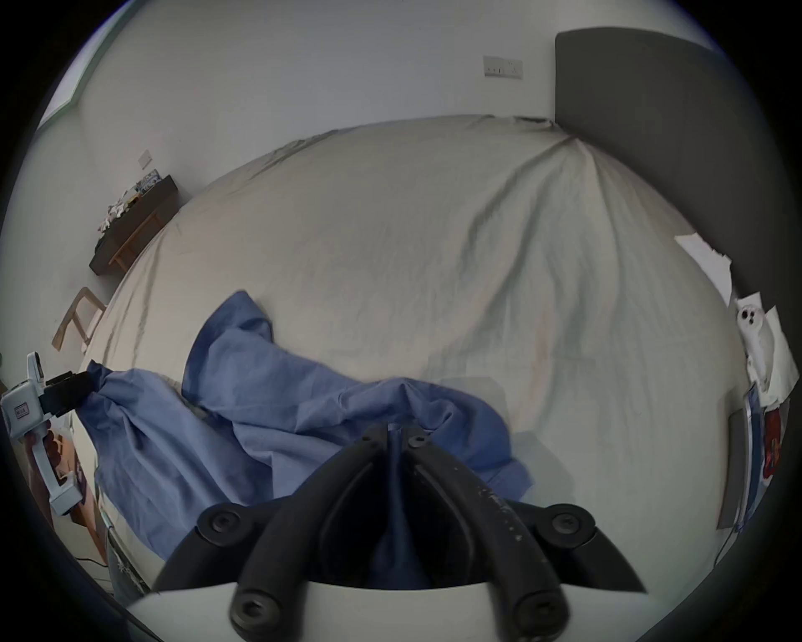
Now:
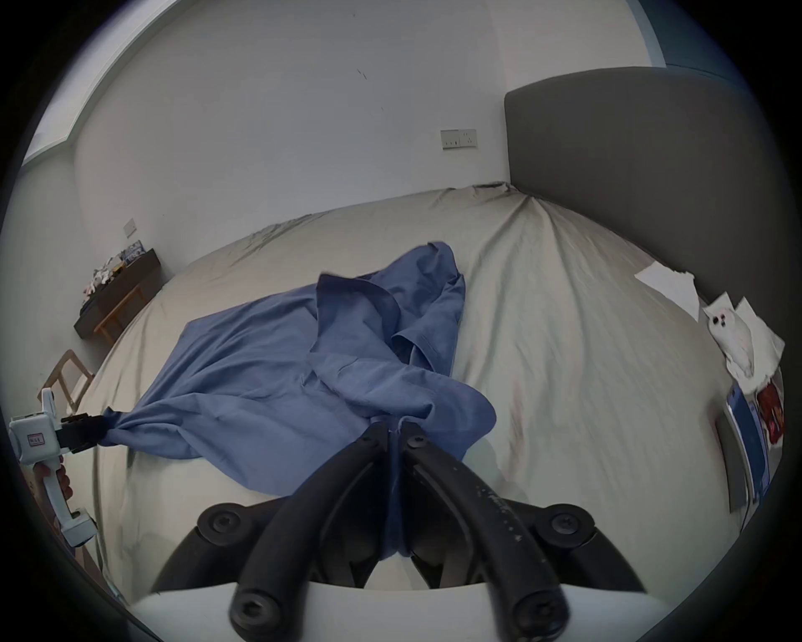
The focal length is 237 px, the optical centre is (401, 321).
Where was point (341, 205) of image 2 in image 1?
[369, 121]
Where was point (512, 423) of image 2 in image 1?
[535, 342]
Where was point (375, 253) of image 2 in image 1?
[402, 162]
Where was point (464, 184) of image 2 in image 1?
[504, 114]
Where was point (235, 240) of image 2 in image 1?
[255, 159]
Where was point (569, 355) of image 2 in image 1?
[604, 287]
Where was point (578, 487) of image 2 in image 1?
[597, 434]
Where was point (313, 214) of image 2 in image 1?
[339, 130]
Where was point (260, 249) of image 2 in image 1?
[281, 163]
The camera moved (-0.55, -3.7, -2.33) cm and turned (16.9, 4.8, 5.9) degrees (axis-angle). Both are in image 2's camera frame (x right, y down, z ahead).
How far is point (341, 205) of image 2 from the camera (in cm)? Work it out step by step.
Same point in image 1: (369, 121)
Lens distortion: too large to triangulate
Depth by eye ~ 106.3 cm
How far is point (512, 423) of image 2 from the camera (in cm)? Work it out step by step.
Same point in image 1: (535, 342)
Lens distortion: too large to triangulate
Depth by eye ~ 19.0 cm
